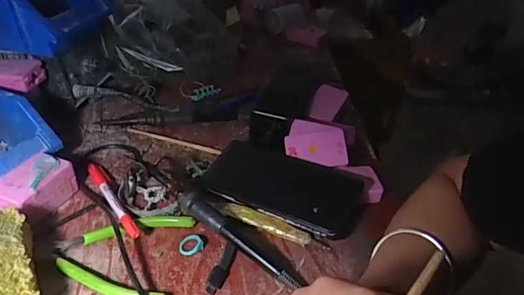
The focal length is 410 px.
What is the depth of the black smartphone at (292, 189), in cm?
45.4
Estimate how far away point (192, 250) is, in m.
0.385
